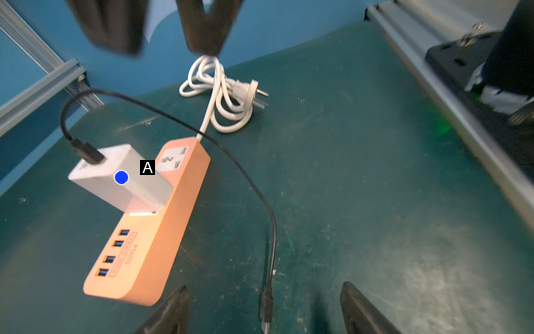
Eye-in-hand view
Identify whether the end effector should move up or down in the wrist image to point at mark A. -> Up.
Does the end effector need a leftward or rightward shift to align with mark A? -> Left.
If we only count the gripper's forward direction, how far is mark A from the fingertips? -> ~2.2 in.
